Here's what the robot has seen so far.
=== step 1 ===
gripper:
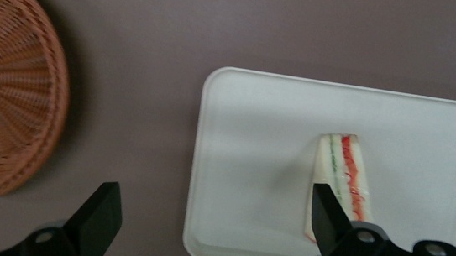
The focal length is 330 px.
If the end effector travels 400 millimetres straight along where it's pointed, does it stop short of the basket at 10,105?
no
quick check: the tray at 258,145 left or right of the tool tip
right
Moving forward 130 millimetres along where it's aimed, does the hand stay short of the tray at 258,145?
yes
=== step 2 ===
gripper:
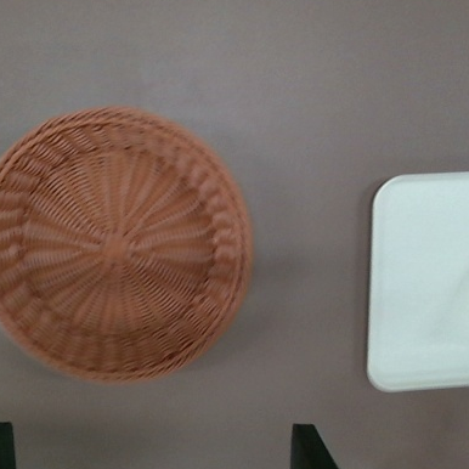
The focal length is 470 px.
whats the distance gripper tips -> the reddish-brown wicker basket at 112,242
393 millimetres
